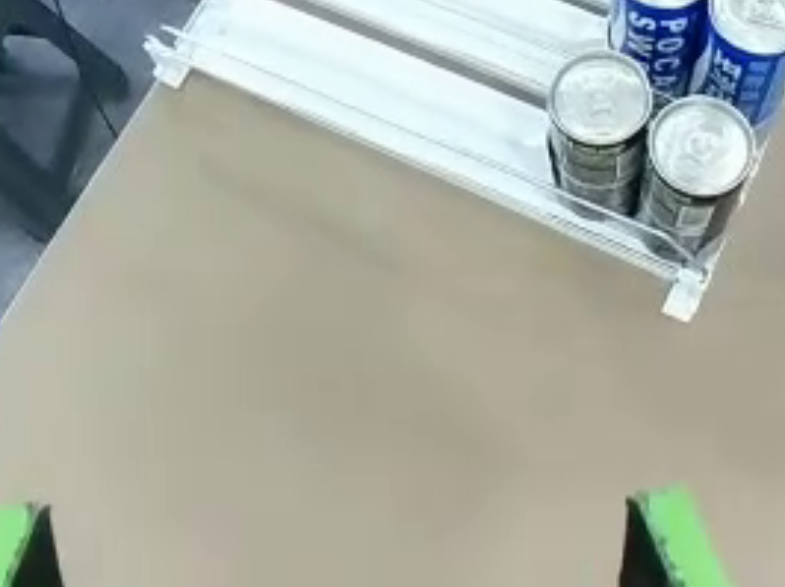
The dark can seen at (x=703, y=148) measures 5.0 cm across.
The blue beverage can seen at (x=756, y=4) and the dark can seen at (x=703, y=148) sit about 7.8 cm from each other.
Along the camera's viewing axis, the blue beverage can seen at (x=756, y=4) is 49.0 cm out.
